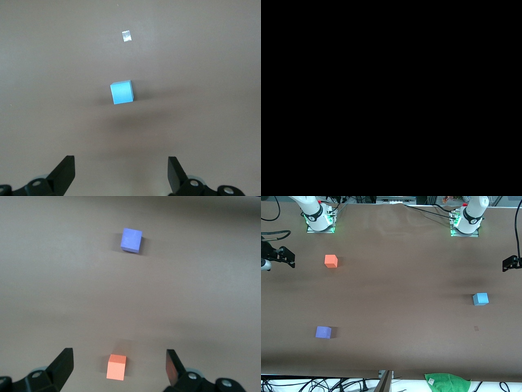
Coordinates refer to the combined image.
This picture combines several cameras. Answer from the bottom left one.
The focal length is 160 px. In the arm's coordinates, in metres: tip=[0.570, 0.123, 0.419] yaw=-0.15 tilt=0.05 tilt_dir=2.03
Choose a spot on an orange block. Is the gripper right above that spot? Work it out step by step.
Orange block: pixel (117, 366)
Going straight down, the gripper lands at: (130, 302)
Offset right in the image ~ -0.049 m
Offset up in the image ~ -0.222 m
Image right, in the arm's axes = (cos(yaw), sin(yaw)) = (cos(-0.15), sin(-0.15)) = (0.989, -0.149)
Image up, in the arm's axes = (-sin(yaw), cos(yaw)) = (0.149, 0.989)
Move = offset right * image right + offset up * image up = -0.049 * (0.989, -0.149) + (-0.222) * (0.149, 0.989) = (-0.082, -0.212) m
Target = tip + move = (0.570, 0.123) + (-0.082, -0.212) = (0.488, -0.089) m
Distance to move = sqrt((-0.082)**2 + (-0.212)**2) = 0.227 m
Lined up (within 0.02 m)? 0.227 >= 0.02, so no
